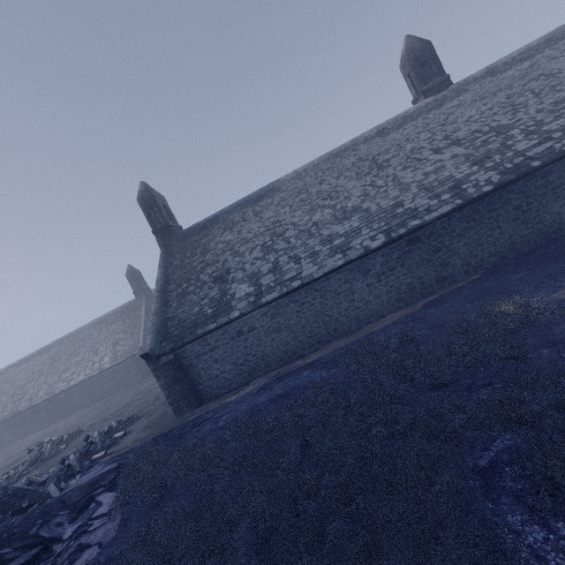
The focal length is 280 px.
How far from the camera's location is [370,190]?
14.0m

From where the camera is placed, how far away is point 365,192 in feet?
46.0

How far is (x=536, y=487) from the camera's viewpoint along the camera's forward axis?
3.26 metres

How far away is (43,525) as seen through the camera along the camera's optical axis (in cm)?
770

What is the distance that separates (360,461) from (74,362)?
3869cm

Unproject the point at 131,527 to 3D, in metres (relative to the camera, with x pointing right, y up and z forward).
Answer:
(-3.55, -5.75, 6.62)

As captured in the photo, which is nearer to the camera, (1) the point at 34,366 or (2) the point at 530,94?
(2) the point at 530,94

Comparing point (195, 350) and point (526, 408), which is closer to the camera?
point (526, 408)

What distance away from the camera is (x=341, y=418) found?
19.5ft

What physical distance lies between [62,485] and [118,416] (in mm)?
8945

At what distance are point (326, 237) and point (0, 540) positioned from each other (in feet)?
47.7

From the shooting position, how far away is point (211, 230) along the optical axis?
57.3 feet

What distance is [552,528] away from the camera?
3031 millimetres

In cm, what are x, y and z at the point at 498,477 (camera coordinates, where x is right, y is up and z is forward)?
(289, -261, 378)

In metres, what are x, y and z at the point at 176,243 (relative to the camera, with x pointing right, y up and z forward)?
(-6.81, 2.51, 18.08)

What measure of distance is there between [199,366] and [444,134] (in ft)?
55.1

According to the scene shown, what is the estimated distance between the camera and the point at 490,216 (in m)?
11.4

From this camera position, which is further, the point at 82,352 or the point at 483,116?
the point at 82,352

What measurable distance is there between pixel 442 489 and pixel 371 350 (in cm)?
503

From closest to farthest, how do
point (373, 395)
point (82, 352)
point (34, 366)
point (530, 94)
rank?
point (373, 395), point (530, 94), point (82, 352), point (34, 366)

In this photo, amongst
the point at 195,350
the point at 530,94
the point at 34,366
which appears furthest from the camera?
the point at 34,366

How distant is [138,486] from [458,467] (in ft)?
24.7

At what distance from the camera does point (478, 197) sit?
36.8 ft
